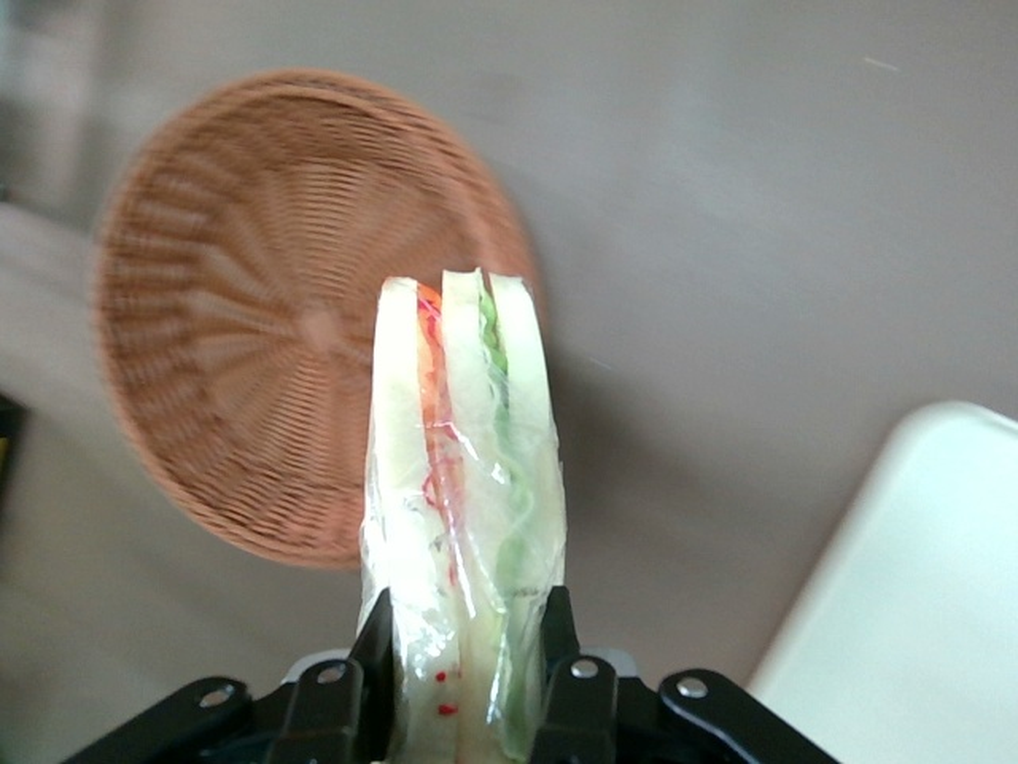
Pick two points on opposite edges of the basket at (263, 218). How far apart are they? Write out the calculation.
Actual span ≈ 28.4 cm
Edge pixels: (166, 489), (409, 104)
Span in the image = √((409 − 166)² + (489 − 104)²) = 455 px
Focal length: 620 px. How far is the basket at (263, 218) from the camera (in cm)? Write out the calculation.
Distance from the camera = focal length × actual span ÷ span in the image = 620 × 28.4 ÷ 455 = 38.7 cm
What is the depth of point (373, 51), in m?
0.389
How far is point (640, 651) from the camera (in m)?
0.404
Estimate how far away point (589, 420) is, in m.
0.391
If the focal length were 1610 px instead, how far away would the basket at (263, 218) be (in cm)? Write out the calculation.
Distance from the camera = focal length × actual span ÷ span in the image = 1610 × 28.4 ÷ 455 = 100.5 cm
